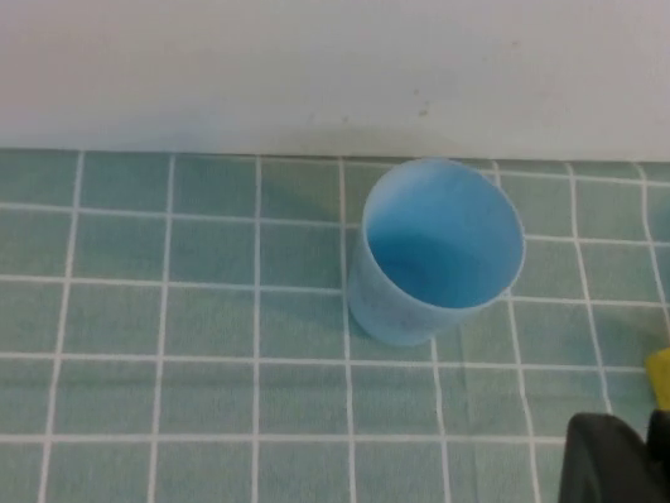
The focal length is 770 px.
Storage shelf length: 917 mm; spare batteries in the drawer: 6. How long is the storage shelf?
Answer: The storage shelf is 917 mm long.
depth of pixel 573,14
Answer: 375 millimeters
Distance, the cup near 440,248 to pixel 573,14?
Answer: 142 millimeters
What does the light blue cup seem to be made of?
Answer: Plastic
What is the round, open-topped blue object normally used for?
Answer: Holding drinks
What's the straight distance from pixel 205,3 over to pixel 642,28?
Answer: 215 millimeters
What's the camera depth reading for the cup near 440,248?
Answer: 443 millimeters
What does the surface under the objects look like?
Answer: It is a green surface, like a tablecloth, with a grid of white lines.
